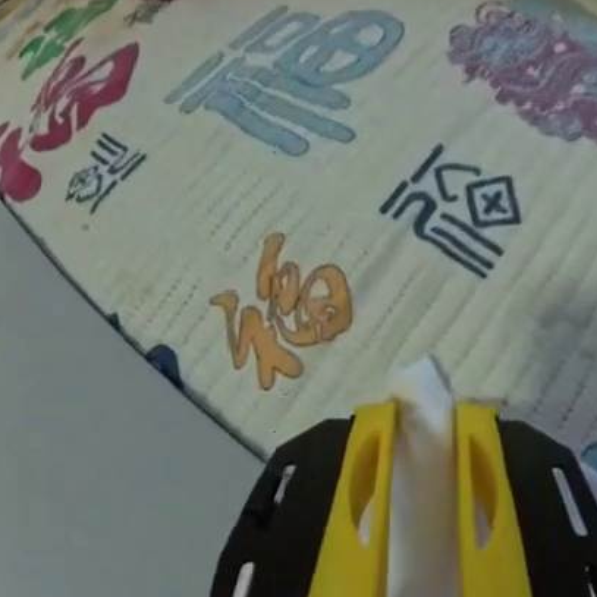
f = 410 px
depth at the spot at 361,107 = 30.5 cm
the spot at 590,225 distance from viewpoint = 22.3 cm
dist the spot at 118,468 to the spot at 333,107 = 28.9 cm
shallower of the spot at 285,409 and the spot at 333,107 = The spot at 285,409
the spot at 285,409 to the spot at 361,107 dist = 22.7 cm
lens-to-spot at 217,357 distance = 25.1 cm
